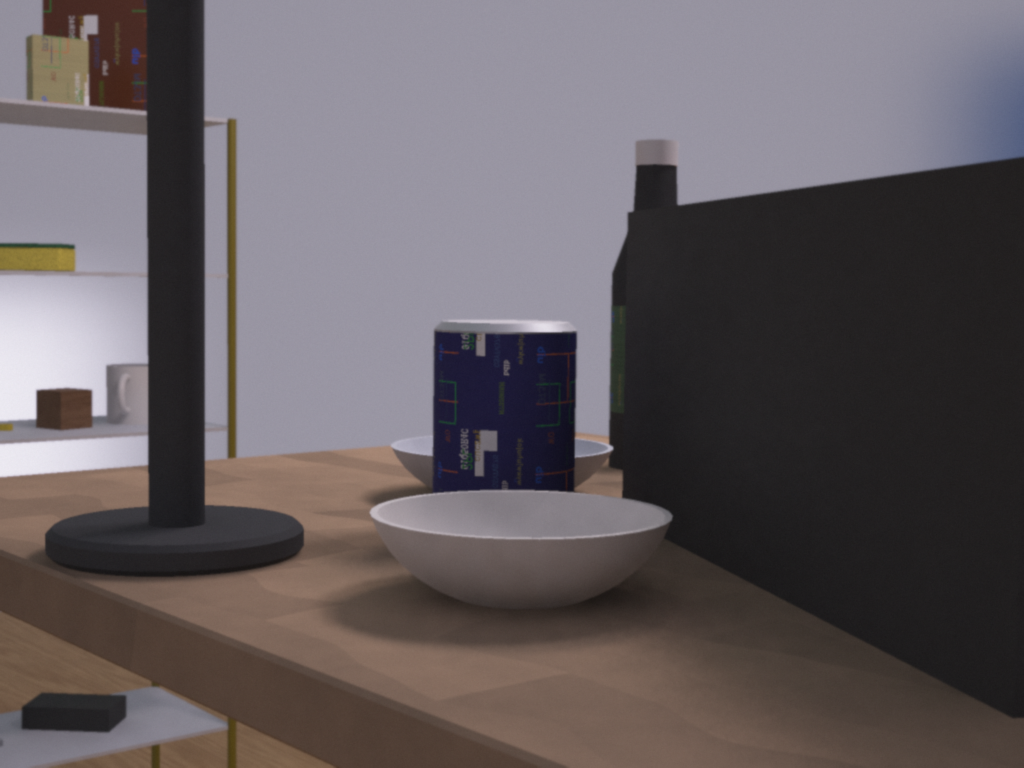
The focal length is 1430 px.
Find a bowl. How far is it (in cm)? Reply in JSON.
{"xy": [520, 560], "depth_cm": 53.9}
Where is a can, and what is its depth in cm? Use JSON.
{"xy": [504, 406], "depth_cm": 70.6}
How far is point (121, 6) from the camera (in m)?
1.912
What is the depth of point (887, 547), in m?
0.509
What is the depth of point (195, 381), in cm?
66.6
